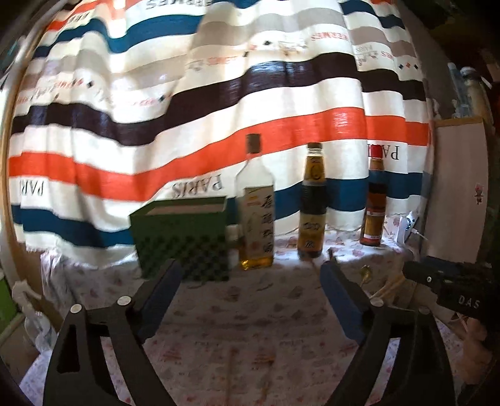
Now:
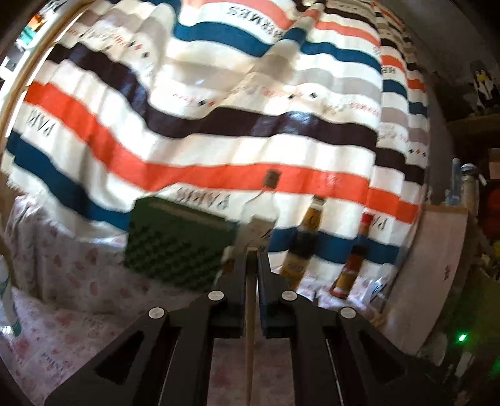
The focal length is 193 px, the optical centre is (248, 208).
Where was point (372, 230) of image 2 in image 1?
[385, 163]
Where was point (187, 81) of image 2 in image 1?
[141, 86]
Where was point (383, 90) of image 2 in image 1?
[344, 12]
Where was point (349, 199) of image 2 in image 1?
[347, 136]
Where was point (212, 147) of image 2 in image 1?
[184, 136]
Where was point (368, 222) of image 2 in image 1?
[378, 155]
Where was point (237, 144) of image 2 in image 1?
[209, 122]
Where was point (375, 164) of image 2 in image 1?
[364, 91]
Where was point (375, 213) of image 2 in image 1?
[383, 143]
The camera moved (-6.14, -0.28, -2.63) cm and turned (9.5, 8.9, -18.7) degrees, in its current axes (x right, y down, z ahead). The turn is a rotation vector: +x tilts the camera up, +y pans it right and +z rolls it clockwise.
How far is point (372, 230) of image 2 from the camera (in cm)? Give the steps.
Match in image 1: (385, 163)
Lens distortion: too large to triangulate
Estimated depth: about 45.6 cm
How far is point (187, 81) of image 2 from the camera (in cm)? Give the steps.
Match in image 1: (141, 86)
Lens distortion: too large to triangulate
Estimated depth: about 37.1 cm
